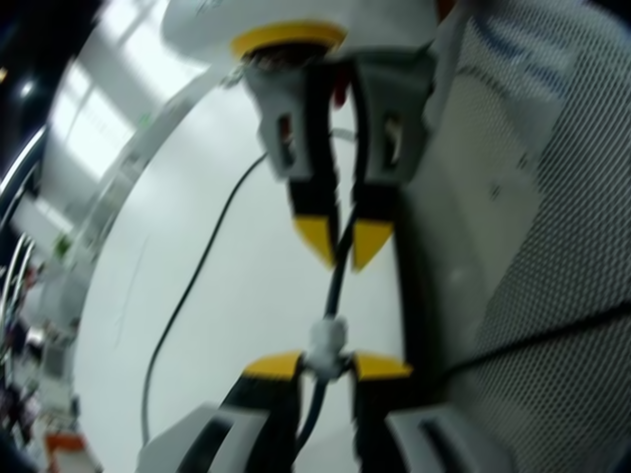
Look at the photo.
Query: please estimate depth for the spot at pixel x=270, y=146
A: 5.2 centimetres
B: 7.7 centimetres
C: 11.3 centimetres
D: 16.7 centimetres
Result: C
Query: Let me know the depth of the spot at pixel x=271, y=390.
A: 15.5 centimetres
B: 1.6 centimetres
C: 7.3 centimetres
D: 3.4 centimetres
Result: C
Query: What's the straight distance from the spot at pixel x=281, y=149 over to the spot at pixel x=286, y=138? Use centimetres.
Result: 0.6 centimetres
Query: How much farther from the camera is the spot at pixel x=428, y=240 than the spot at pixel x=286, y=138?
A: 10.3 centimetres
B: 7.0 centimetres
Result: A
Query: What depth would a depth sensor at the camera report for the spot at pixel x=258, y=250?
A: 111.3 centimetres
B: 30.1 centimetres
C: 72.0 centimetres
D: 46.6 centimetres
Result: B
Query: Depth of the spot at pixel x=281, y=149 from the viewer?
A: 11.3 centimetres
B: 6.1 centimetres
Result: A
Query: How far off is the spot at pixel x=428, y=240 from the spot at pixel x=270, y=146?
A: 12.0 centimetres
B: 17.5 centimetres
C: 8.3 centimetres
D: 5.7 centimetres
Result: B
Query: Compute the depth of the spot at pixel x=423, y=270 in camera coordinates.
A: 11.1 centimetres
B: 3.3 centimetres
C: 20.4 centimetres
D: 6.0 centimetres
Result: C
